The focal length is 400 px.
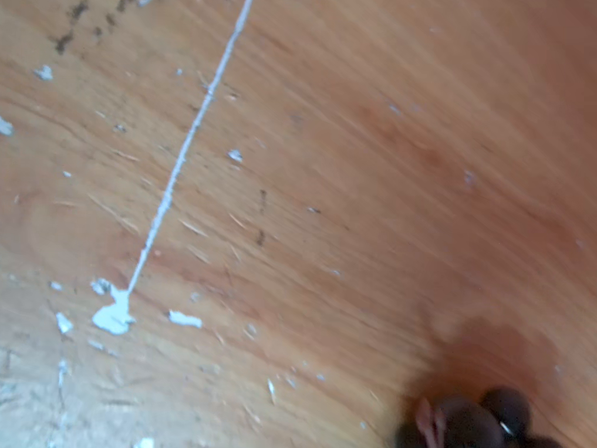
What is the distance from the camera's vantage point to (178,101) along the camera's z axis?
133 mm

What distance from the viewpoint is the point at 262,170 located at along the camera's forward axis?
5.37 inches

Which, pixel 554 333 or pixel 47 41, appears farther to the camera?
pixel 554 333

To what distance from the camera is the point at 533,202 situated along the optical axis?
0.14 m

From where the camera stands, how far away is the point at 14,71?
0.13m

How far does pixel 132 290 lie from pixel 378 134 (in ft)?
0.31

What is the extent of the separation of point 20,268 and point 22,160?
0.03m

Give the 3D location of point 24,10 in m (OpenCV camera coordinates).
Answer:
(-0.074, -0.055, 0.129)

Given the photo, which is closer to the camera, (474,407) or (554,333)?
(474,407)

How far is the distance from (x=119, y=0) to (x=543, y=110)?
148mm

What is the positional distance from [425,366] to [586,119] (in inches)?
4.46

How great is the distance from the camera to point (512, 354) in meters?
0.15

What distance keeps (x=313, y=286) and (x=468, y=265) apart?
0.199ft

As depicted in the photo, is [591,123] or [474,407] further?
[591,123]

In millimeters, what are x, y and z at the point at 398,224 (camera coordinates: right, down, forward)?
(37, 0, 141)

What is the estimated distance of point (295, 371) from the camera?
0.14 metres

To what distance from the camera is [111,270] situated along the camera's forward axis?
13.5cm

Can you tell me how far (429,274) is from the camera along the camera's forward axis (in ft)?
0.47

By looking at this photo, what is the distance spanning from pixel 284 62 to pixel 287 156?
0.03 m

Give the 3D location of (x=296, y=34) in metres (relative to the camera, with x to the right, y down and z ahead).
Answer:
(0.001, -0.057, 0.135)

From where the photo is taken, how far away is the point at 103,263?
13.4 cm
